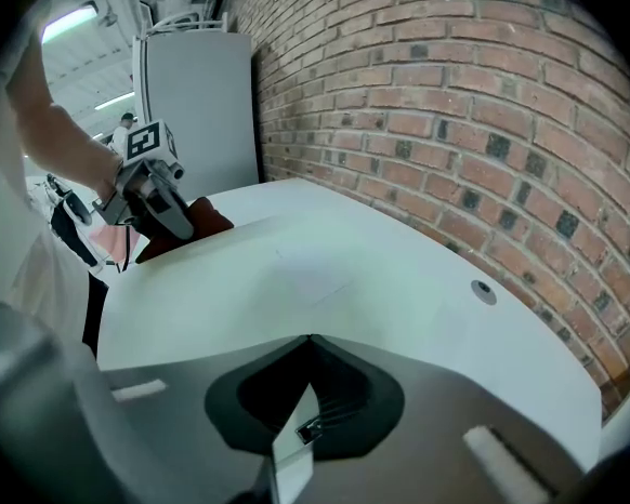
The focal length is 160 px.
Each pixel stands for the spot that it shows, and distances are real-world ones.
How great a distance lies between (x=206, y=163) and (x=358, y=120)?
73.3 cm

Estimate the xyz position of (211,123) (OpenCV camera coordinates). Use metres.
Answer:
(-0.492, -0.623, 0.586)

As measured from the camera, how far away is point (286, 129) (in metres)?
0.631

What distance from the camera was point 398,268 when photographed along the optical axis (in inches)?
10.16

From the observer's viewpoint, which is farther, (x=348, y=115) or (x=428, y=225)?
(x=348, y=115)

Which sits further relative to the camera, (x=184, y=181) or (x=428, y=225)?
(x=184, y=181)

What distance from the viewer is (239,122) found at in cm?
66.7

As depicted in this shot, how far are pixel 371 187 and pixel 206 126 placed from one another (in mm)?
808

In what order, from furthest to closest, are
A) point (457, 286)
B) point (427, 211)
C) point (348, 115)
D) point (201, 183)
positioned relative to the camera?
point (201, 183)
point (348, 115)
point (427, 211)
point (457, 286)

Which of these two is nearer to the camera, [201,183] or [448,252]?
[448,252]

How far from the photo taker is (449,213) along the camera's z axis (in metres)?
0.294

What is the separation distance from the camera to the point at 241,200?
47.9 cm

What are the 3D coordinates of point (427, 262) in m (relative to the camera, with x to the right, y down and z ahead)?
(0.211, 0.018, 0.272)

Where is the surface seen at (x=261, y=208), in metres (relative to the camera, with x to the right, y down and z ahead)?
(-0.148, -0.123, 0.432)

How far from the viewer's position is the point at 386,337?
0.167 m

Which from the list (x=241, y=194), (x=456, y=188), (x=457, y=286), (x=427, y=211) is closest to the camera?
(x=457, y=286)

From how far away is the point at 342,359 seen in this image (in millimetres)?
73

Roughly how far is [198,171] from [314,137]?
594mm

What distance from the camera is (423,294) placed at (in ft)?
0.705

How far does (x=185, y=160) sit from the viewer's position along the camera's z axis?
23.47 inches

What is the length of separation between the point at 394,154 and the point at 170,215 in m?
0.464

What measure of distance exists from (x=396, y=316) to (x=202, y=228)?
286 millimetres

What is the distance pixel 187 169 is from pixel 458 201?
3.368 ft
